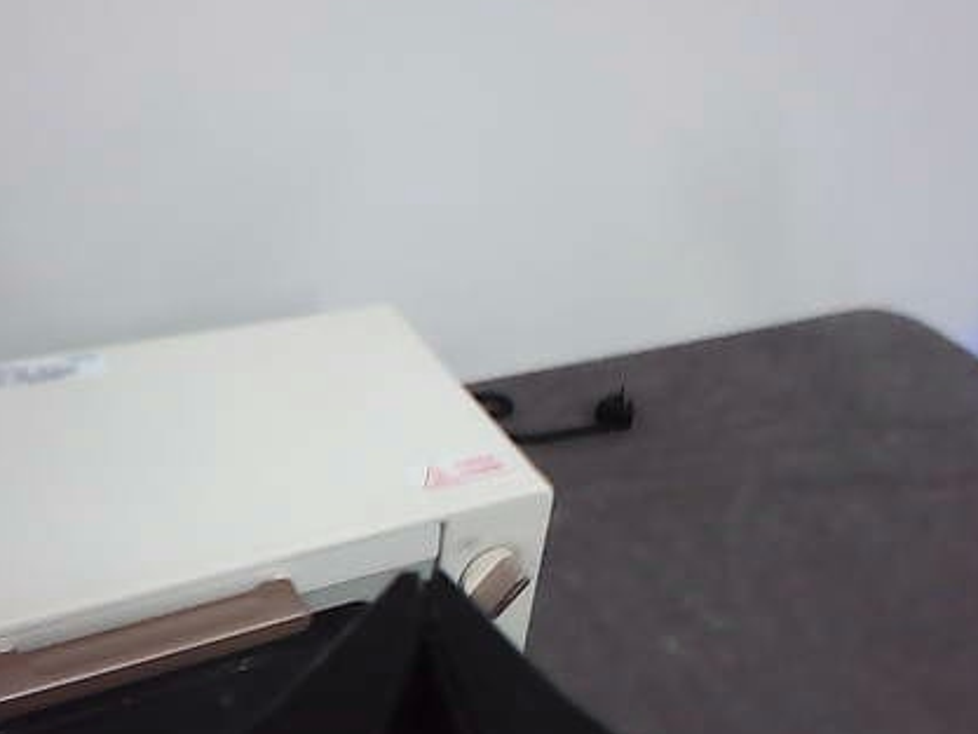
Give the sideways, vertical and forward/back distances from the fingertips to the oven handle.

Left by 14.4 cm, down by 18.6 cm, forward by 26.0 cm.

